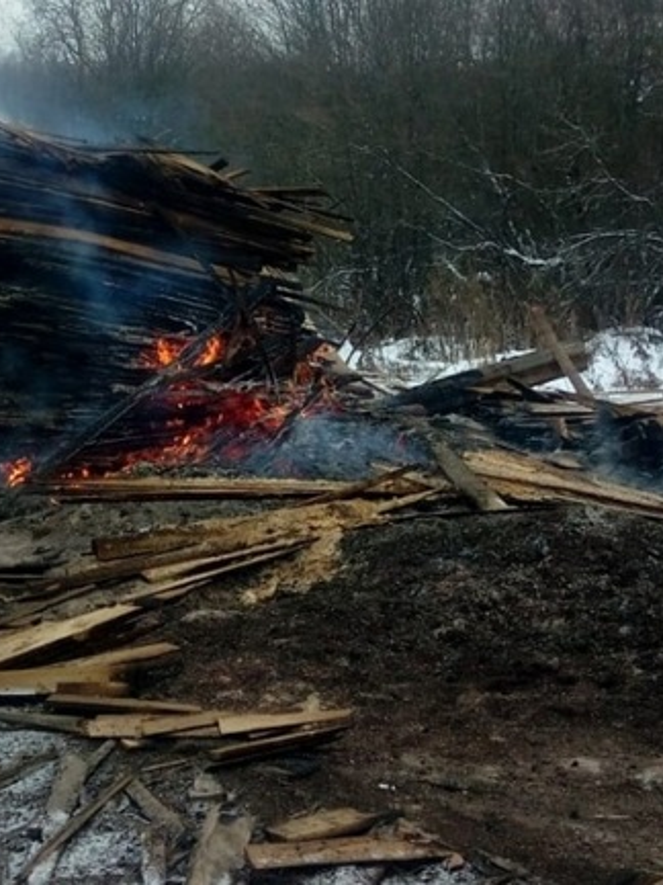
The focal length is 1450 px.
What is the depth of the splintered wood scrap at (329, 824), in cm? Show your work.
Endpoints: (267, 831), (392, 816)
Real size ~ 34.1 cm
Size in pixels = sqrt((392 - 267)**2 + (831 - 816)**2) = 126 px
Distance from the camera = focal length * real size / size in pixels = 1450 * 34.1 / 126 = 392.4 cm
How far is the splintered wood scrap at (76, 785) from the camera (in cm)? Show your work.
Endpoints: (103, 741), (51, 820)
Real size ~ 28.3 cm
Size in pixels = sqrt((103 - 51)**2 + (820 - 741)**2) = 95 px
Distance from the camera = focal length * real size / size in pixels = 1450 * 28.3 / 95 = 431.9 cm
